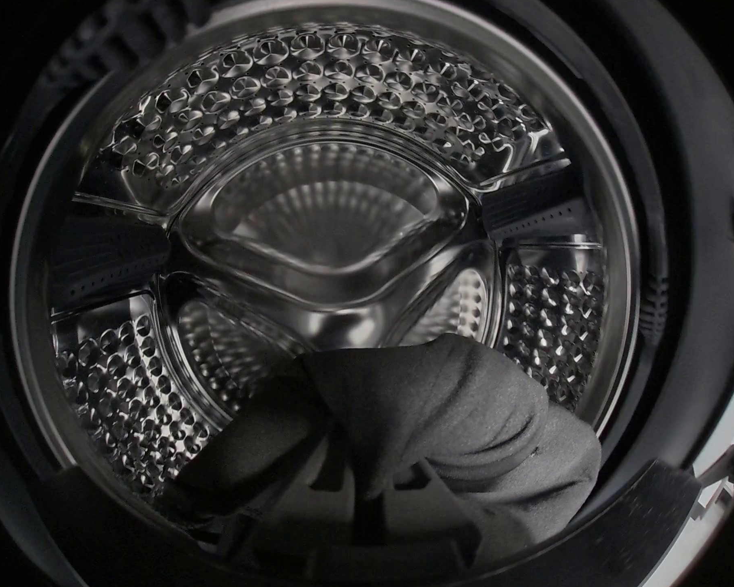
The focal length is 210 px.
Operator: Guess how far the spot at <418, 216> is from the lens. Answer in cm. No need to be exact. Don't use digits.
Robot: Twenty-six centimetres
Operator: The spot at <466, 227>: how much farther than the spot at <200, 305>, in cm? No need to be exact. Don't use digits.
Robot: Five centimetres
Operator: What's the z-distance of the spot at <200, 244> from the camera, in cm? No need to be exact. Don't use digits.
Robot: Twenty-one centimetres
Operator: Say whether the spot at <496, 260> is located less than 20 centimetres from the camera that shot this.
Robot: No
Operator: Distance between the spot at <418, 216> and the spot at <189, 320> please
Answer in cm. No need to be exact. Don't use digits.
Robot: Thirty-three centimetres
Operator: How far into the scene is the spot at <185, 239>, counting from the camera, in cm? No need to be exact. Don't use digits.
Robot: Twenty centimetres
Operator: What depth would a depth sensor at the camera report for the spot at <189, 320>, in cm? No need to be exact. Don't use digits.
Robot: Twenty-two centimetres
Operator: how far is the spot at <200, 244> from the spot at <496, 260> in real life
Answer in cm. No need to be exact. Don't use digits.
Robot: Forty-one centimetres
